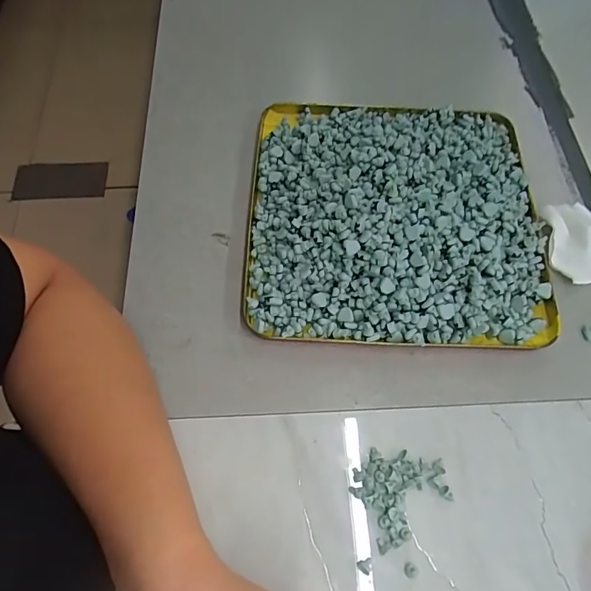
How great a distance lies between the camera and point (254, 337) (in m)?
0.343

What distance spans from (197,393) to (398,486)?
5.99 inches

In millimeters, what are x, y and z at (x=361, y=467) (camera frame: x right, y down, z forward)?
(44, 116, 303)

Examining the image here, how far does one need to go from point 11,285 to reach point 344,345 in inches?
8.89

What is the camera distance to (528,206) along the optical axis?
390mm

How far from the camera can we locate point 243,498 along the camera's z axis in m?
0.296

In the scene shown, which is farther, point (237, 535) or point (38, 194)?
point (38, 194)

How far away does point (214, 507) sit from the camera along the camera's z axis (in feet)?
0.960

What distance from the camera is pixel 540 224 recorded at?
0.373 metres

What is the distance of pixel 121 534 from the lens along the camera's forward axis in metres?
0.214

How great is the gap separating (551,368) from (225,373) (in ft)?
0.795

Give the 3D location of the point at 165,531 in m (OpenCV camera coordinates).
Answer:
(-0.061, 0.111, 0.213)

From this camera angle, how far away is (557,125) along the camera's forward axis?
45.2cm

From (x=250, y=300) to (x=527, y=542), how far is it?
0.806 feet

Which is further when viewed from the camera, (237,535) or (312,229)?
(312,229)

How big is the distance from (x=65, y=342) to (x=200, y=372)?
0.096 meters

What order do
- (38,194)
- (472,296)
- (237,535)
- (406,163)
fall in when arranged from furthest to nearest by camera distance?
(38,194) → (406,163) → (472,296) → (237,535)

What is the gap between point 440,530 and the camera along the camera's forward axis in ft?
0.952

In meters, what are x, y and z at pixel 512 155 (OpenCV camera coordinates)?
(0.196, -0.126, 0.409)

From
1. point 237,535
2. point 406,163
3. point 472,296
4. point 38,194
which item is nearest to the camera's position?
point 237,535

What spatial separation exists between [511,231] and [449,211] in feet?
0.182

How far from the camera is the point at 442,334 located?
336 mm

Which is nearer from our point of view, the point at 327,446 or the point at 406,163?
the point at 327,446
